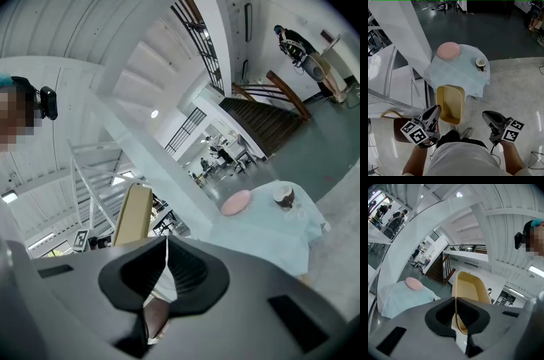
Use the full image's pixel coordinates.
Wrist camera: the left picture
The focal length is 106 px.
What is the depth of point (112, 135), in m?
1.001
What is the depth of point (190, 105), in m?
5.741
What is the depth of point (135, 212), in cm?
18.8
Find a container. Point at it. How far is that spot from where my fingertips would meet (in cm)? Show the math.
Where the fingertips would meet: at (159, 231), depth ~ 10.7 cm
Container: at (134, 211), depth ~ 18.9 cm
Forward = object depth - fingertip depth = 18.9 - 10.7 = 8.2 cm
Right of the fingertips ~ -5.2 cm
Down from the fingertips ~ 0.2 cm
Total distance = sqrt(forward**2 + right**2 + down**2) = sqrt(8.2**2 + (-5.2)**2 + 0.2**2) = 9.7 cm
